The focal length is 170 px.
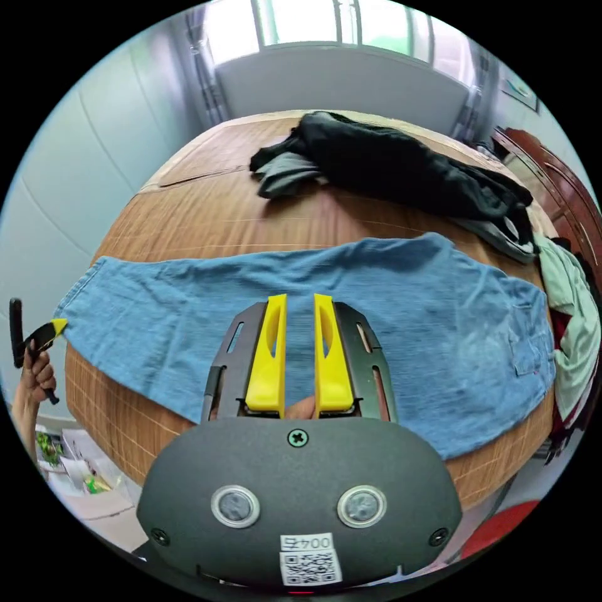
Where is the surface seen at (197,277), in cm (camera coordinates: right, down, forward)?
(-19.5, -5.2, 29.0)

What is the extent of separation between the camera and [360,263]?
0.264 metres

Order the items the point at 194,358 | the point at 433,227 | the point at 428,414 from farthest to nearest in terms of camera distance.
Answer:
the point at 433,227 > the point at 194,358 > the point at 428,414

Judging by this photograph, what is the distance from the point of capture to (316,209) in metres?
0.345

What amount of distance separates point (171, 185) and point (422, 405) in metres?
0.940

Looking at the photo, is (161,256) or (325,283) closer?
(325,283)

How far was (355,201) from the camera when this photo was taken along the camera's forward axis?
1.146 ft

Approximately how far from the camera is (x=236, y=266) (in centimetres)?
28.0

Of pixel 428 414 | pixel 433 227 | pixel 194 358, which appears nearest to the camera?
pixel 428 414

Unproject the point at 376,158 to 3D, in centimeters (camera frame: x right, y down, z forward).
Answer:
(14.9, -29.4, 25.8)

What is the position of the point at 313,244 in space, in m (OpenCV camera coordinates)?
(0.021, -0.113, 0.312)

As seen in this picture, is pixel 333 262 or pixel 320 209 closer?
pixel 333 262

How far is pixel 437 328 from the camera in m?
0.215

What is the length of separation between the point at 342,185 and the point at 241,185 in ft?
0.886

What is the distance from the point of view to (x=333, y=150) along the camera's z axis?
0.951 ft

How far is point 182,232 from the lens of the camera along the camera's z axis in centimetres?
35.4

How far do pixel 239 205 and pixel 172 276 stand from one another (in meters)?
0.226

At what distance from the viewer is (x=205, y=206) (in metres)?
0.381

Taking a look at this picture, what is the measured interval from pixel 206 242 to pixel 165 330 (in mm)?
201

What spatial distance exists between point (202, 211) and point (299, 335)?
1.332 feet

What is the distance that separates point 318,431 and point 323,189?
1.503 feet

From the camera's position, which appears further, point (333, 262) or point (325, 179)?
point (325, 179)

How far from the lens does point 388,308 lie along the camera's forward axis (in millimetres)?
227
